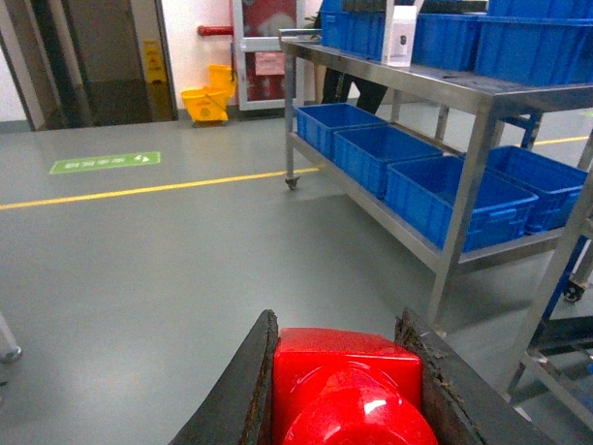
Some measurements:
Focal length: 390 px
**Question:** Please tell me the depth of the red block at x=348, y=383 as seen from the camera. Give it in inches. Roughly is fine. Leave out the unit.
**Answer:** 3

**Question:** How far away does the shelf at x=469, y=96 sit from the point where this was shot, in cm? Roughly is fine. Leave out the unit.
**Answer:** 100

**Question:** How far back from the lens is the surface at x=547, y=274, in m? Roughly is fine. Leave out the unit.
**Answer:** 0.95

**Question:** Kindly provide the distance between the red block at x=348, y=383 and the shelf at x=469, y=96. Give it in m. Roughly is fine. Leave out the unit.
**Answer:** 1.09

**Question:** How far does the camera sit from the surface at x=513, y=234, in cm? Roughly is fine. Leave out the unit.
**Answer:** 130

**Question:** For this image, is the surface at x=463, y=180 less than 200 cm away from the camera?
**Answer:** yes

